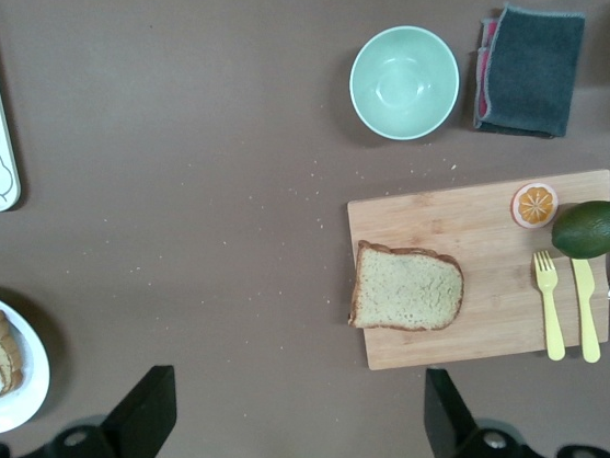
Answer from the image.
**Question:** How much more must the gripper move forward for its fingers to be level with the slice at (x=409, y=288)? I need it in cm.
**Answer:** 37.6

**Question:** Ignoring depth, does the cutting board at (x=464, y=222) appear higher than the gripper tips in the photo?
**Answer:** yes

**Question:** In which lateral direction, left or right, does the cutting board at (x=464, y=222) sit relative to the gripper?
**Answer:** right

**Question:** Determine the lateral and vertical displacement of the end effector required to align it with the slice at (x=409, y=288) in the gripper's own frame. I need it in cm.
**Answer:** 11.3 to the right, 6.7 down

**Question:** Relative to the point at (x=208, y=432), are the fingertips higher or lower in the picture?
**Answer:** higher

